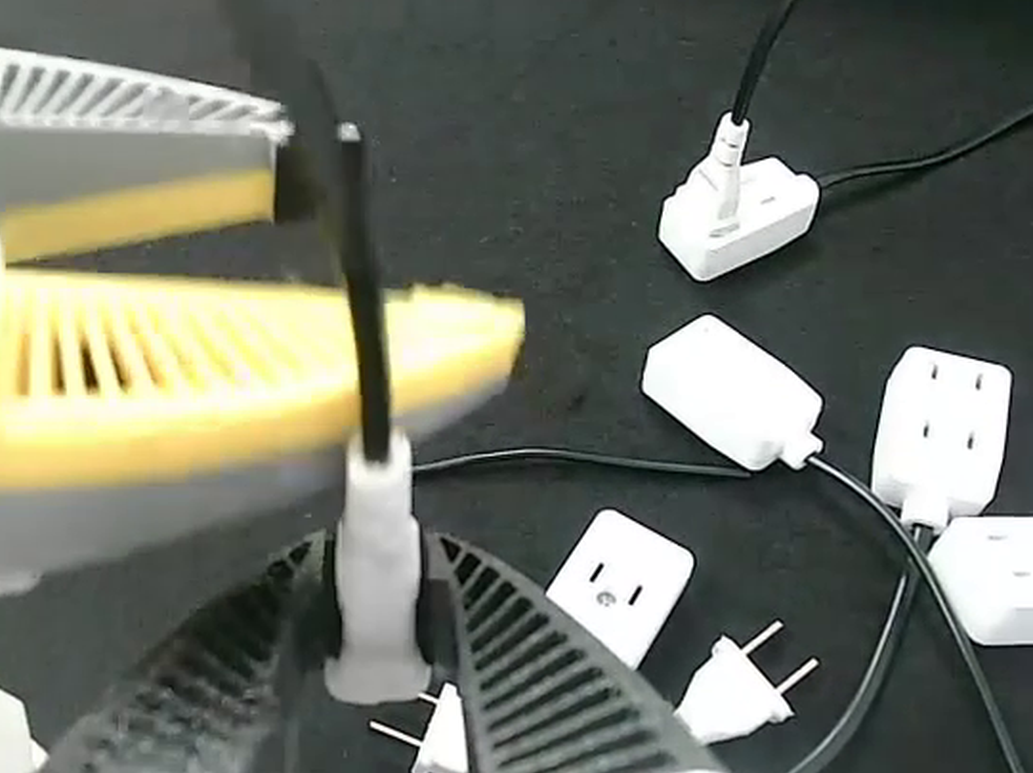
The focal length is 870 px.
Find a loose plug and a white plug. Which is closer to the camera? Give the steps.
Loose plug: pixel (737, 686), depth ≈ 22.6 cm
White plug: pixel (379, 522), depth ≈ 9.8 cm
Compare the depths: 9.8 < 22.6
Answer: white plug
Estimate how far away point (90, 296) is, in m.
0.084
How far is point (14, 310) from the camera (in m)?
0.081
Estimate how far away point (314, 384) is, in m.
0.083
